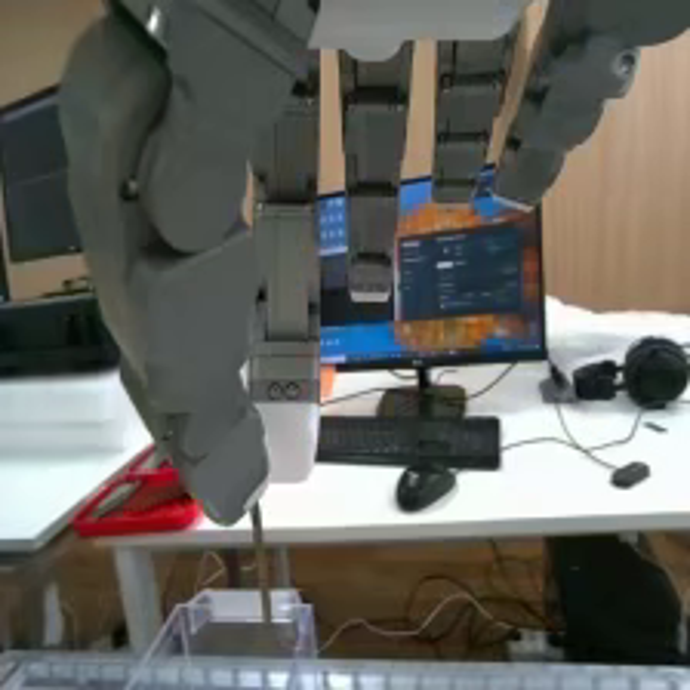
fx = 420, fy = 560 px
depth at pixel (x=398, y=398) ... 101.0 cm.
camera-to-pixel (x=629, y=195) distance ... 217.3 cm.
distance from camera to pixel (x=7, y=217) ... 126.5 cm.
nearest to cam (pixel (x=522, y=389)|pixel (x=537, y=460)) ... Pixel (x=537, y=460).
